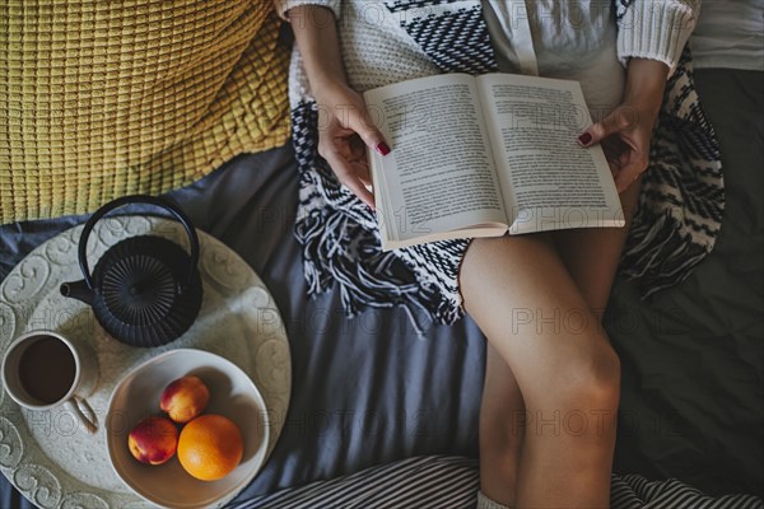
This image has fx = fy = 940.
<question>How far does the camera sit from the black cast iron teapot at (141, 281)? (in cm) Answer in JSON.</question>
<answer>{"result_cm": 107.7}</answer>
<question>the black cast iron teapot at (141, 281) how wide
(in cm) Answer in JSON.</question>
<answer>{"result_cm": 15.9}</answer>
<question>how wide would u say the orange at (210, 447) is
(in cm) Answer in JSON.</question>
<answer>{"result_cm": 7.4}</answer>
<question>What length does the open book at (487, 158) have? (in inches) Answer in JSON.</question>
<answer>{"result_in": 10.5}</answer>
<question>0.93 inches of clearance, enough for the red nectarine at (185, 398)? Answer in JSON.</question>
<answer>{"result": false}</answer>
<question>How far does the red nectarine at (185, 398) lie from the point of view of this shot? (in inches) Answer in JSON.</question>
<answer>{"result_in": 43.2}</answer>
